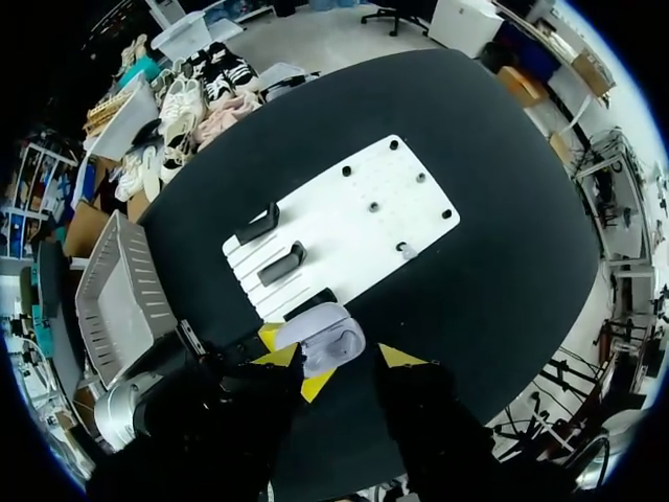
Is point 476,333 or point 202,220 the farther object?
point 202,220

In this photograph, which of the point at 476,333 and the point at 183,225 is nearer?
the point at 476,333

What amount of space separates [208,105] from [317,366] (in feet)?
2.911

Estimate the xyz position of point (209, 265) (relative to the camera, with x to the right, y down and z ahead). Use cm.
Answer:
(-19.3, 0.4, 28.9)

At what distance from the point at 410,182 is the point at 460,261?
5.08 inches

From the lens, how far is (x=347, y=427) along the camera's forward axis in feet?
0.882

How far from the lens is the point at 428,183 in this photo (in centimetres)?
27.2

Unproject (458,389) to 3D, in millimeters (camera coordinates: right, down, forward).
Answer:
(186, 199, 266)

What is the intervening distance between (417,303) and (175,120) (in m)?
0.865

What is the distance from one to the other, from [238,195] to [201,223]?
0.078m

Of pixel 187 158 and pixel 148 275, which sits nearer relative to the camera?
pixel 148 275

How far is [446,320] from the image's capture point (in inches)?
10.67

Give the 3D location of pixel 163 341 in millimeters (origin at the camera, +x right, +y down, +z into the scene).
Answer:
(-320, 144, 289)

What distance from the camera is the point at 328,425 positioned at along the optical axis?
0.270 m

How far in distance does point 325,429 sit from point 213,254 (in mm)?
316

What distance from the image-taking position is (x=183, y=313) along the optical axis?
0.288 meters

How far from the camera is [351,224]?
0.897ft

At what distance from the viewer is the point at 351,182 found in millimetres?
276

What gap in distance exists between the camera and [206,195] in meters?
0.295

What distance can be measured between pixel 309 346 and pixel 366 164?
24.3 cm

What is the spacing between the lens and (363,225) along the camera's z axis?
0.273 meters
